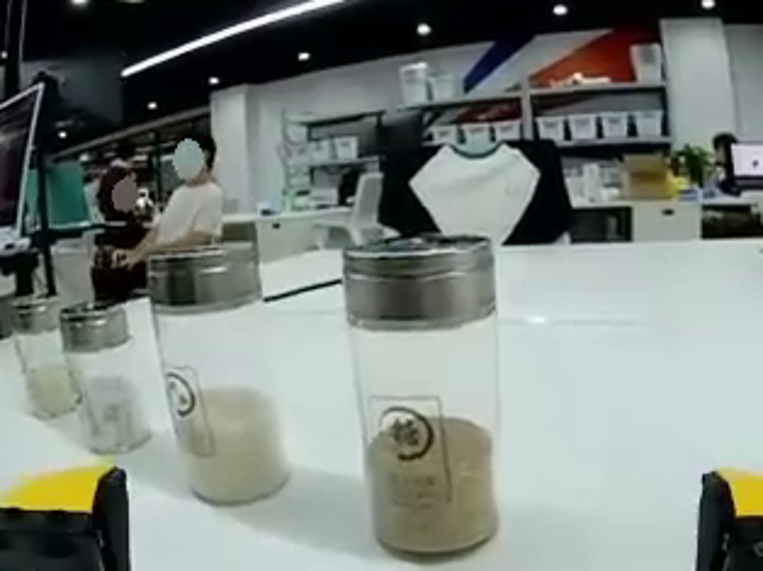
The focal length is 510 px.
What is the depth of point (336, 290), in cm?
76.1
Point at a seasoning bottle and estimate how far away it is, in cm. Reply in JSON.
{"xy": [421, 295], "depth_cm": 16.2}
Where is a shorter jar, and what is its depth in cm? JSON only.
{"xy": [95, 338], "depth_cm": 25.1}
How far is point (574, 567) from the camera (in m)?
0.157
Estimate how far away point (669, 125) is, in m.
4.377
